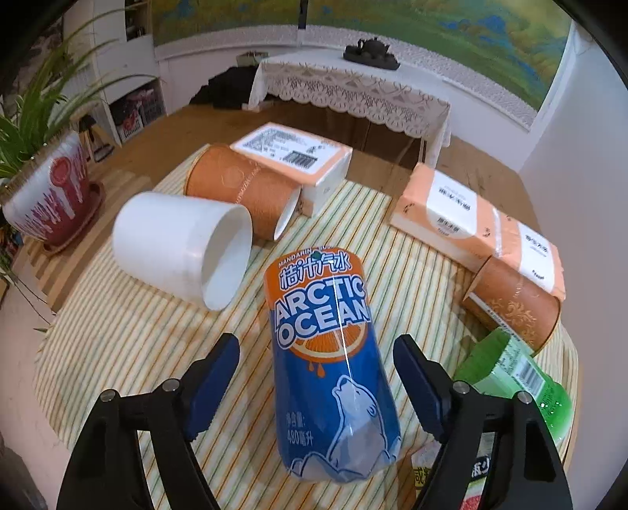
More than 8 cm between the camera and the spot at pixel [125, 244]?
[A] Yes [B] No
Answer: A
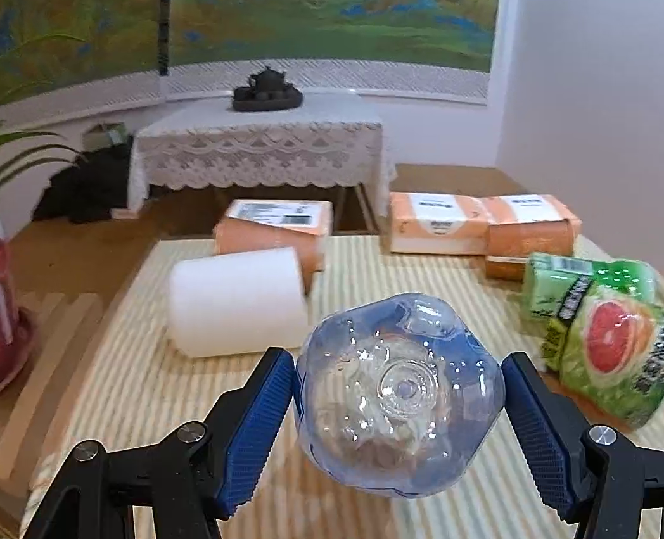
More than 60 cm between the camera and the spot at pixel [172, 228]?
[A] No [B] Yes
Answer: B
